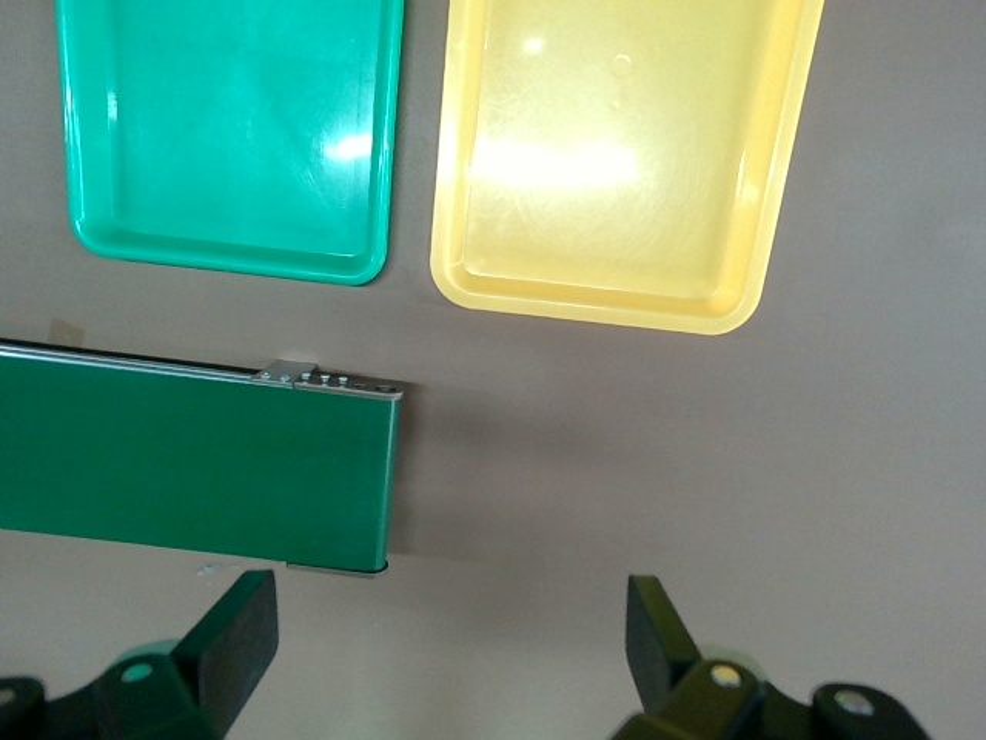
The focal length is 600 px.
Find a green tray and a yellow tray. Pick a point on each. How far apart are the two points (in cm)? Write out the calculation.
Green tray: pixel (233, 139), depth ≈ 47.5 cm
Yellow tray: pixel (617, 153), depth ≈ 47.4 cm
Difference in the image plane ≈ 30.7 cm
Depth difference = 47.5 - 47.4 = 0.1 cm
Straight-line distance = √(difference in the image plane² + depth difference²) = √(30.7² + 0.1²) = 30.7 cm
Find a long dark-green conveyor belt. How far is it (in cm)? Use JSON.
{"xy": [171, 457], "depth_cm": 46.9}
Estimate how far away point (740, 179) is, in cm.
47.4
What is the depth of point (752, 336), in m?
0.511
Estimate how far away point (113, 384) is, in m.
0.454
